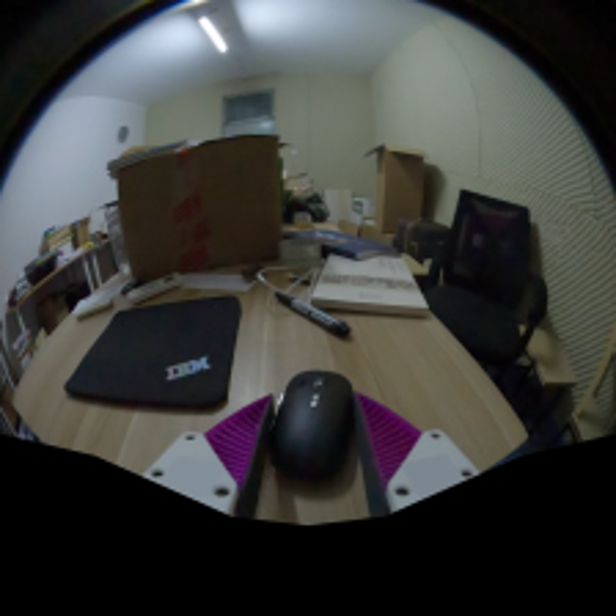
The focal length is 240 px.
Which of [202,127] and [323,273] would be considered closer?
[323,273]

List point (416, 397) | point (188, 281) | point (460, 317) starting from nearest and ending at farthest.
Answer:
point (416, 397)
point (188, 281)
point (460, 317)

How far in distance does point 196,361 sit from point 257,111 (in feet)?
13.335

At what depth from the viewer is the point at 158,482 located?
0.060 metres

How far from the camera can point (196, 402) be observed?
19.3cm

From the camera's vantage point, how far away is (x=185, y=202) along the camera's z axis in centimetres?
45.4

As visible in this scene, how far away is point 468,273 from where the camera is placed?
1.012 metres

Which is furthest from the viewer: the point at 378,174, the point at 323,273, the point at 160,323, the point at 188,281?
the point at 378,174

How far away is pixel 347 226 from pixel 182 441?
292.4 centimetres

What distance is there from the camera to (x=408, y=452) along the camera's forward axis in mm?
90

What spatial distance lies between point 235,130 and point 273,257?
3.680m

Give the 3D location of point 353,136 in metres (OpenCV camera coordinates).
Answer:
(0.699, -2.665, 2.997)

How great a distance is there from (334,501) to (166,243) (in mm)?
583

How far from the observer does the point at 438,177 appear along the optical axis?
65.43 inches

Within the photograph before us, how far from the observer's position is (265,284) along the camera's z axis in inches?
17.54

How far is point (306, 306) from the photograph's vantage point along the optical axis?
1.087 ft

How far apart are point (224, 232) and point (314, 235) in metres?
0.279

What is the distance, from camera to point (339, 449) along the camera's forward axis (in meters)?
0.137

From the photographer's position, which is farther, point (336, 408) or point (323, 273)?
point (323, 273)

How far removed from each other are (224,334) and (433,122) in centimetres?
241.4

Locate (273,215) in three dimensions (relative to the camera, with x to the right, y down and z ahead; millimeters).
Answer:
(-80, -211, 524)

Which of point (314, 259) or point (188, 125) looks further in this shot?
point (188, 125)

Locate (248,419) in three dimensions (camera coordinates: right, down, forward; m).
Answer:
(-0.036, 0.067, 0.131)
